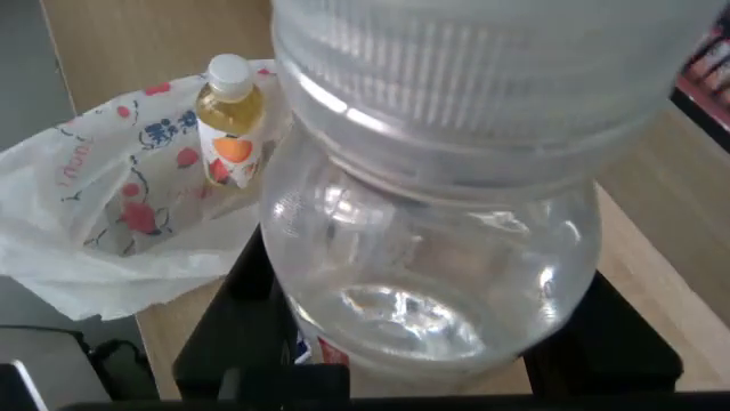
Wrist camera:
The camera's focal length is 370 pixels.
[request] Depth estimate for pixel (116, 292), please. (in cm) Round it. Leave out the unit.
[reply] 35
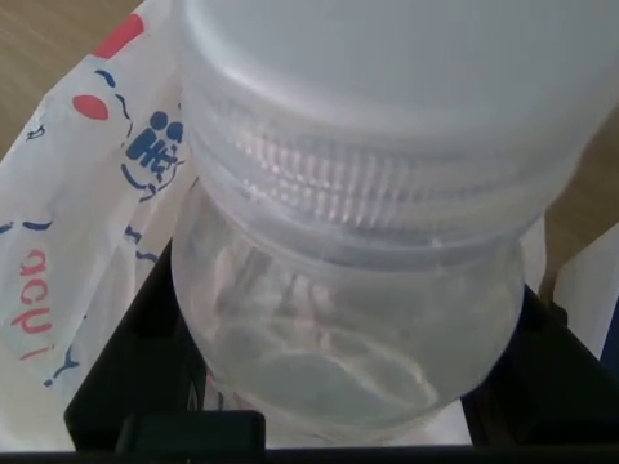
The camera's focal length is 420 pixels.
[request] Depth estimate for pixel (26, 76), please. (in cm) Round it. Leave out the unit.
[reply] 39
